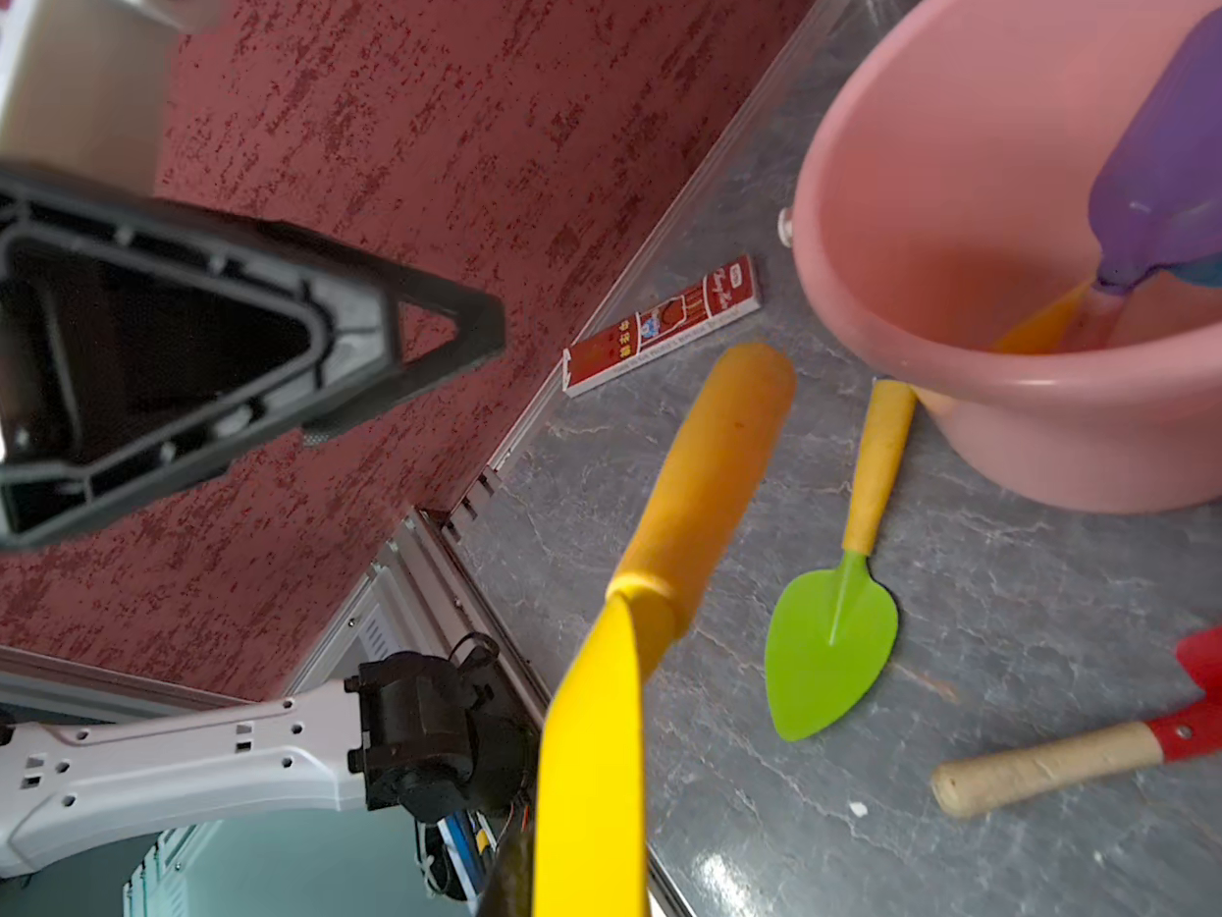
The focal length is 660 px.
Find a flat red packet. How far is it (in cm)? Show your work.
Location: (664, 323)
Opposite edges: (565, 377), (757, 278)
Apparent span = sqrt((757 - 565)^2 + (377 - 278)^2) = 216 px
Actual span ≈ 18.7 cm
Distance = focal length * actual span / apparent span = 660 * 18.7 / 216 = 57.1 cm
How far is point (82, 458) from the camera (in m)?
0.120
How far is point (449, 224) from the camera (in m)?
0.614
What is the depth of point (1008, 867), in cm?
31.1
